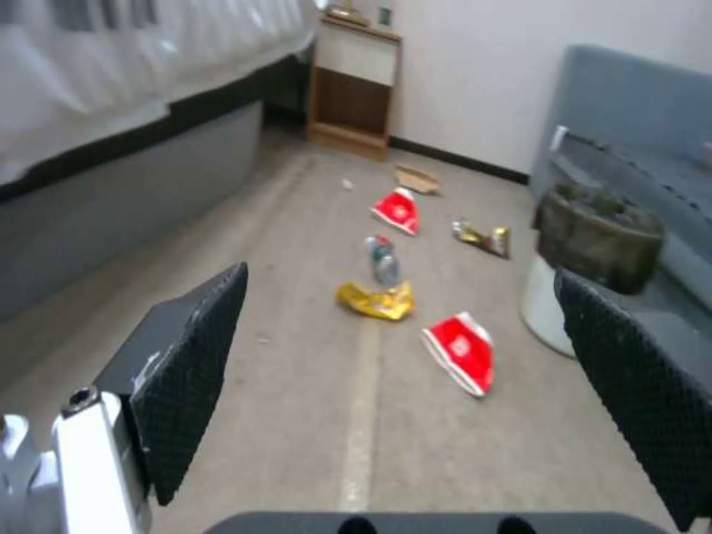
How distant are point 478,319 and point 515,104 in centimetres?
133.9

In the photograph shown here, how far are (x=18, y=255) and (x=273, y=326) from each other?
419mm

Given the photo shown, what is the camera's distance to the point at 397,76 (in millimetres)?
1904

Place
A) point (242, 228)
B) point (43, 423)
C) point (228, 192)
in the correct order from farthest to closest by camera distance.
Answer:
point (228, 192) > point (242, 228) > point (43, 423)

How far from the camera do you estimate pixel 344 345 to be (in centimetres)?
71.8

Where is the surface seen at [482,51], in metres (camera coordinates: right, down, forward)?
(0.639, -0.823, 1.813)

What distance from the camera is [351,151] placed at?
69.60 inches

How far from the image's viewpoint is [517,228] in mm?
1462

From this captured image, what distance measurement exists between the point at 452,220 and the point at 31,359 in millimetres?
1209

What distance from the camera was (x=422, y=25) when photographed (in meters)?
1.808

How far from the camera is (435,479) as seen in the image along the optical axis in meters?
0.537

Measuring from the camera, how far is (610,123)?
1684 millimetres

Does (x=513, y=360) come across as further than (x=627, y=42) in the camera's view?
No

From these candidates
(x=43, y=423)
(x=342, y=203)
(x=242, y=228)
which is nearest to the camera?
(x=43, y=423)

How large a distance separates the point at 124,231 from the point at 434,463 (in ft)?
2.342

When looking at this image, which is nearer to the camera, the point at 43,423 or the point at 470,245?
the point at 43,423

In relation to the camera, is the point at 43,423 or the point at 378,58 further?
the point at 378,58

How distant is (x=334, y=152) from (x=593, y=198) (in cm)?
108.8

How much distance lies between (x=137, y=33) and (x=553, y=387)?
919 millimetres

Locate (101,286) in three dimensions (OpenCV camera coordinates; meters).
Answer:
(-0.489, 0.024, 0.695)

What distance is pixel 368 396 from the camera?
0.631 metres

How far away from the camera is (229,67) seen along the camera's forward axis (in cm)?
91.7

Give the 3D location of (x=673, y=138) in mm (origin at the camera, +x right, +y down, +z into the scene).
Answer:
(1465, -454, 1653)
